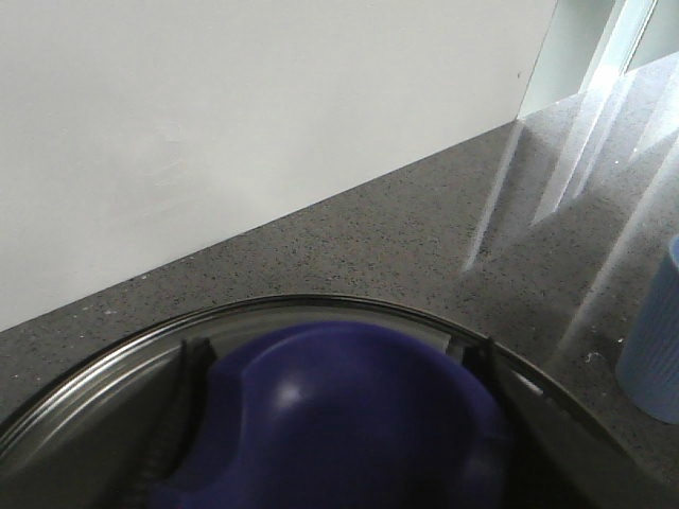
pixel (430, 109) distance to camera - 53.6 cm
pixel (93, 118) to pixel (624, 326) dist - 40.5 cm
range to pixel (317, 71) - 40.1 cm
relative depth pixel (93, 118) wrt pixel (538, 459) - 21.0 cm
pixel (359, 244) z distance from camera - 44.0 cm
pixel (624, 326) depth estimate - 41.4 cm
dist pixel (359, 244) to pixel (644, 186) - 37.3 cm
